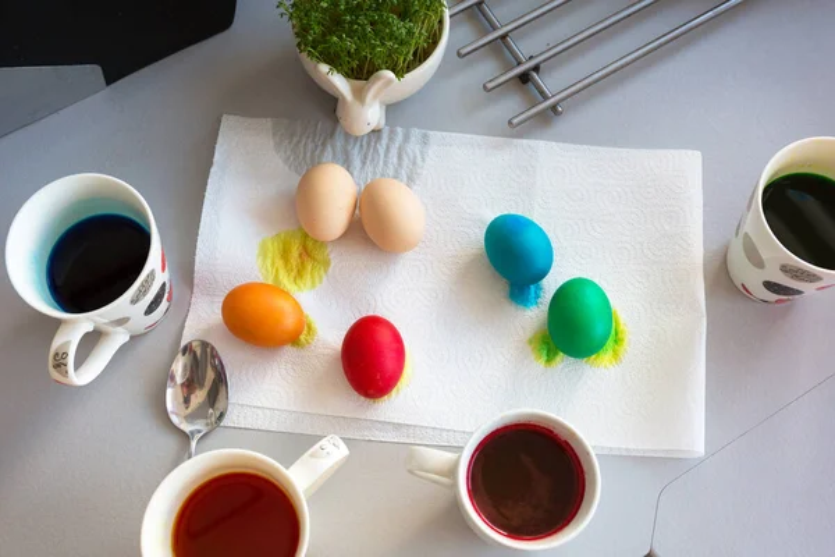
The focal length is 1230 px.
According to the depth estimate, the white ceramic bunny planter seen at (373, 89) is 0.81 m from the camera.
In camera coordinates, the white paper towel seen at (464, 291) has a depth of 0.83 m.
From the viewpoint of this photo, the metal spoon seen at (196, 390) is 0.80 m away.
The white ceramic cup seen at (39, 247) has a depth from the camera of 0.77 m.
